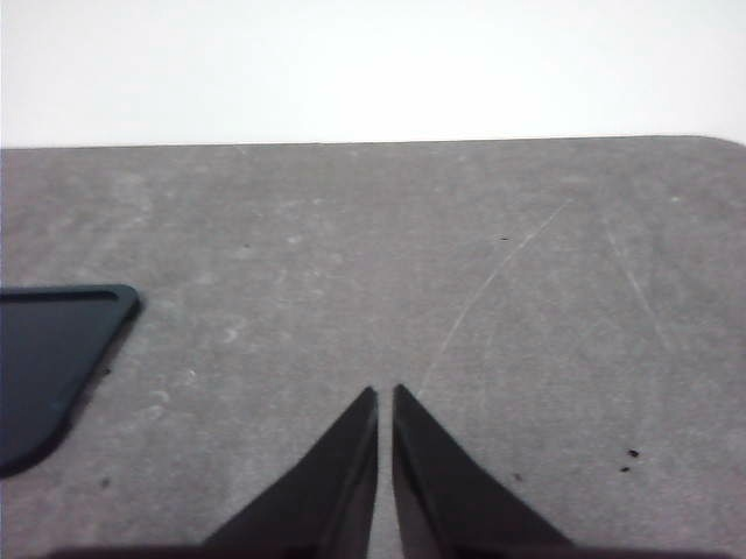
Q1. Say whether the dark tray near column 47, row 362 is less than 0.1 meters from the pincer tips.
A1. no

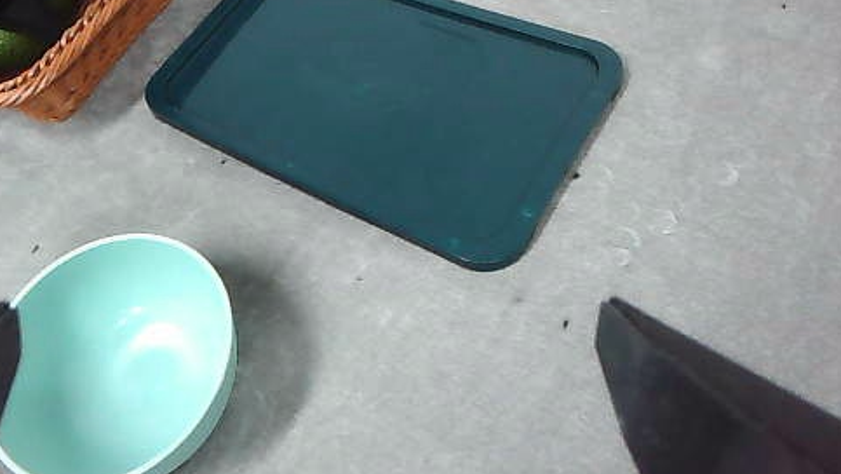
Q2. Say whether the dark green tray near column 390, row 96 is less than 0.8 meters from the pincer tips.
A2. yes

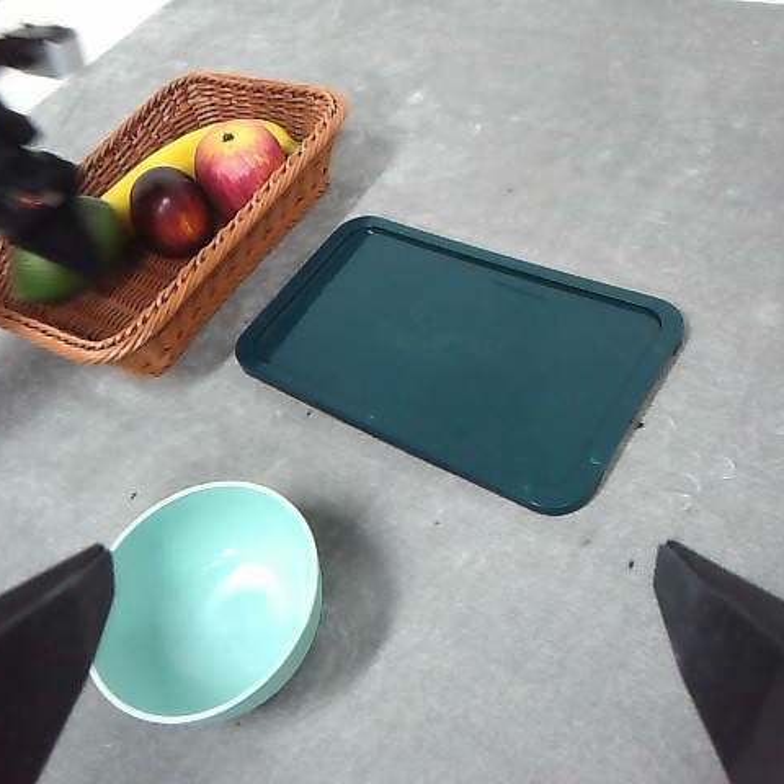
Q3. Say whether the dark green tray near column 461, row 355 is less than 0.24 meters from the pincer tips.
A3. no

